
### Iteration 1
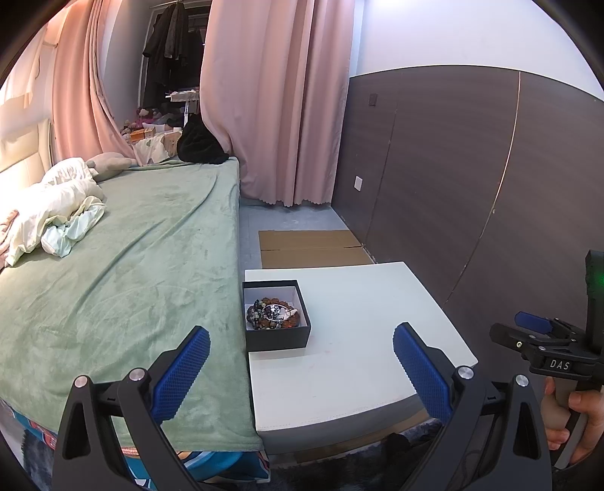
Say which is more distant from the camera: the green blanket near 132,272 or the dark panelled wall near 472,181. dark panelled wall

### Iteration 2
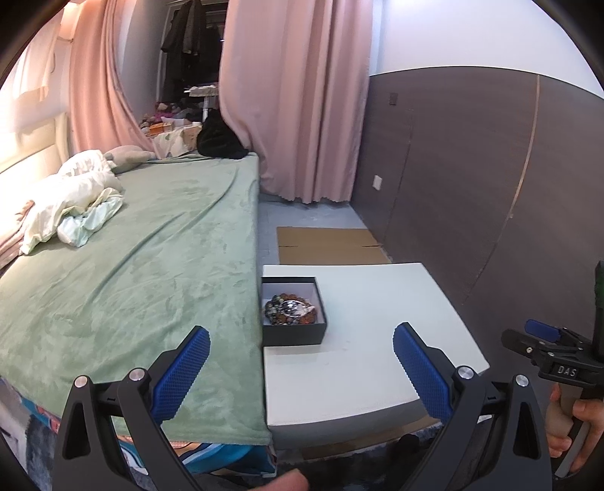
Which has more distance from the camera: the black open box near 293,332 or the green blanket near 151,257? green blanket
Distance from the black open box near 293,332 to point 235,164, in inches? 47.9
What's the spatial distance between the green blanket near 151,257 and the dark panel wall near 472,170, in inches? 45.9
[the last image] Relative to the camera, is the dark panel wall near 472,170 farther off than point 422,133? No.
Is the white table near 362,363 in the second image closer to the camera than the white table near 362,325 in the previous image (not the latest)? Yes.
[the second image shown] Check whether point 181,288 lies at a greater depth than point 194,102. No.
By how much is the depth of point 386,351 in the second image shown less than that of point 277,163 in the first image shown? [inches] 51.5
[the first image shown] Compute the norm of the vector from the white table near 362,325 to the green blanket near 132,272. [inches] 22.2
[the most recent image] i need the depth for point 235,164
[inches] 50.6
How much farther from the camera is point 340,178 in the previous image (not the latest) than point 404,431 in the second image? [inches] 49.5
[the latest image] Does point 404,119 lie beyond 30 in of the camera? Yes.
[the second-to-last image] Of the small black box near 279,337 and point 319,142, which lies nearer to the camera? small black box near 279,337
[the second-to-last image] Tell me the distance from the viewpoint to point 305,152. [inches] 65.4
